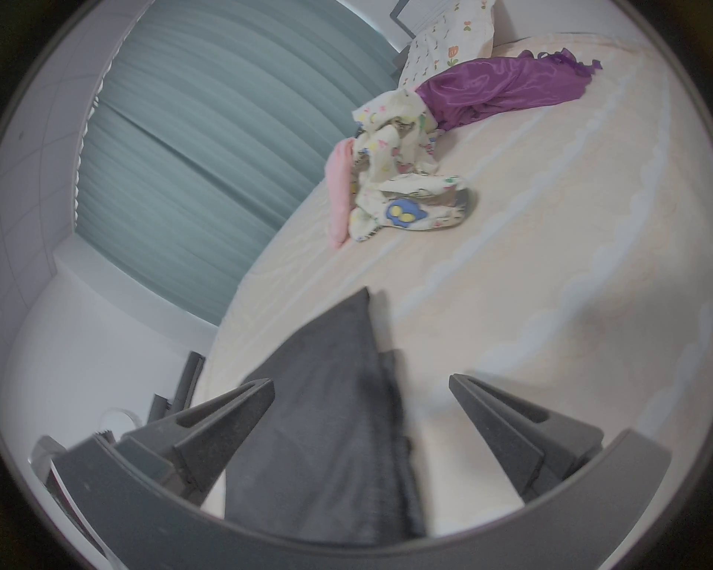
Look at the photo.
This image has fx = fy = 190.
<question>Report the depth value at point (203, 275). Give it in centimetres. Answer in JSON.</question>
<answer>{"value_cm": 170.7}</answer>
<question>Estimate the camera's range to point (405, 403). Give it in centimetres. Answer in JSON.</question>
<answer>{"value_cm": 10.9}</answer>
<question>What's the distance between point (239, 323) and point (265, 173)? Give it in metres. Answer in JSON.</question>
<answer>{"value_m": 1.171}</answer>
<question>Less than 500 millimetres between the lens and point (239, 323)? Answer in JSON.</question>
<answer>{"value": false}</answer>
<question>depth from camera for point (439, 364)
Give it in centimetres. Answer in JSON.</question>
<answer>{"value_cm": 10.8}</answer>
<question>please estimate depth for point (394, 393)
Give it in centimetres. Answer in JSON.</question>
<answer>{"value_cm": 11.8}</answer>
